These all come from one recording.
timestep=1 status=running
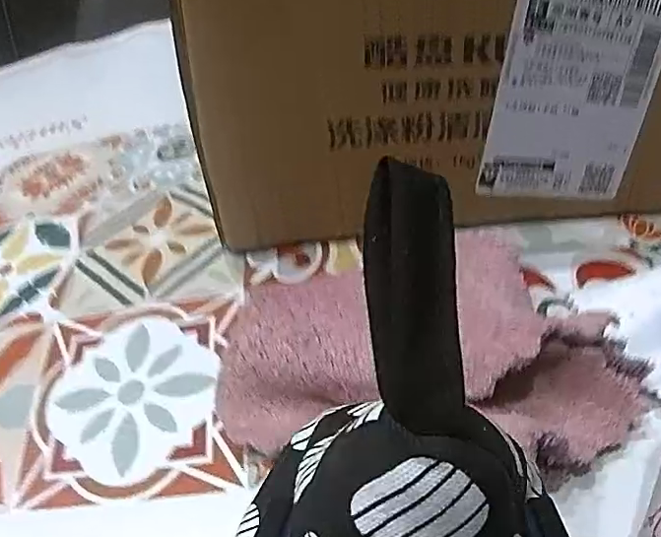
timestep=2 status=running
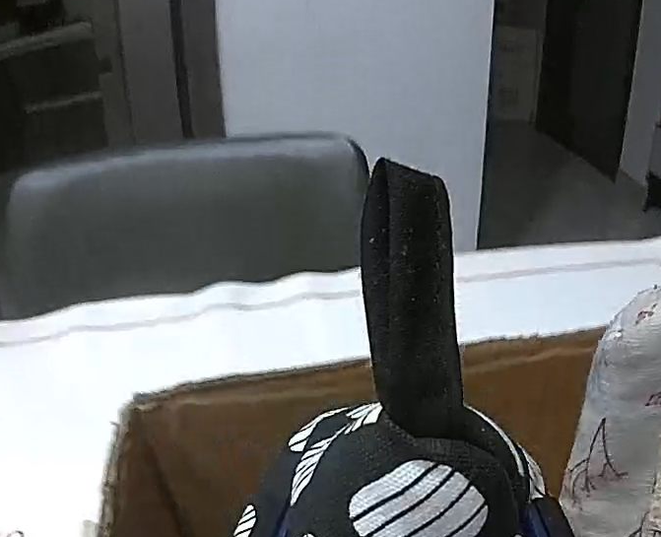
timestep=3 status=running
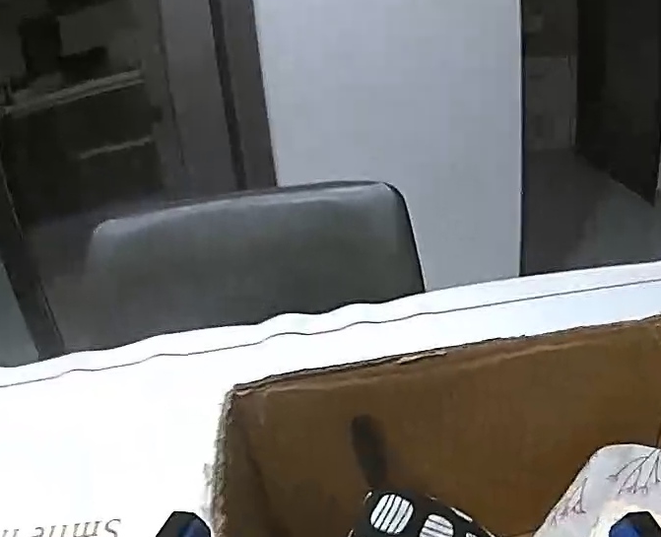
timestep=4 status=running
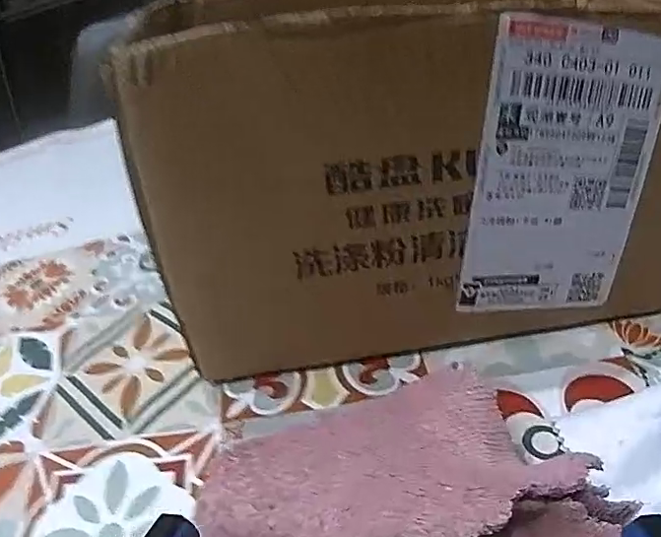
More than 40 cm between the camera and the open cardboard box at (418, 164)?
no
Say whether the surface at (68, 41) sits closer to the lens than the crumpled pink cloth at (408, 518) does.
no
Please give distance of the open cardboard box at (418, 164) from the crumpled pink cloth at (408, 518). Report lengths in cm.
11.9
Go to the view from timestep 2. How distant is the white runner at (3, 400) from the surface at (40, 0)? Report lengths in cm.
332.5
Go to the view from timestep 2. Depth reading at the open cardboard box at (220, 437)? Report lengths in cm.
18.7
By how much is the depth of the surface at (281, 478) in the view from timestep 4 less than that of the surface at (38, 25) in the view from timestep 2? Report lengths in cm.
278.8
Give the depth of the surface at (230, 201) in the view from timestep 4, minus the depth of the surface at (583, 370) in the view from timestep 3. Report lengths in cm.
-5.8
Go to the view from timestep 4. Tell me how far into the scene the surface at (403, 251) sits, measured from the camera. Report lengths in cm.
23.0
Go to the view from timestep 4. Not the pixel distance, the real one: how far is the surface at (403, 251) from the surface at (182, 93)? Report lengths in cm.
10.1
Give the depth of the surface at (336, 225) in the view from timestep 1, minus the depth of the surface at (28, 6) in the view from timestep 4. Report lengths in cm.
-261.6
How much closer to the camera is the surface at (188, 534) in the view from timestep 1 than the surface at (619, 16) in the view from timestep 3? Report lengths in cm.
247.7
